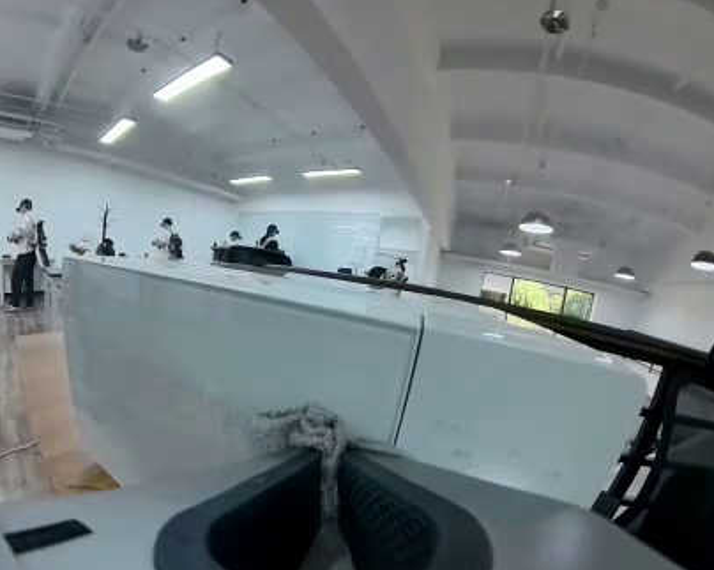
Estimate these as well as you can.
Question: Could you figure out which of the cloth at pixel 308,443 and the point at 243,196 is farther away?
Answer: The point at 243,196

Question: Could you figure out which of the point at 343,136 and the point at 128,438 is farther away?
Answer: The point at 343,136

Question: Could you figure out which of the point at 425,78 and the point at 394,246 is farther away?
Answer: The point at 394,246

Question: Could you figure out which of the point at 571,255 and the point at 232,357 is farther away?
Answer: The point at 571,255

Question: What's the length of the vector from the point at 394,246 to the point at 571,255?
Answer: 4.08m

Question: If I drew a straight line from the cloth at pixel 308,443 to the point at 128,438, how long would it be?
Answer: 0.16m

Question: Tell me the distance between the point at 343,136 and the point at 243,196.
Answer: 3.06m

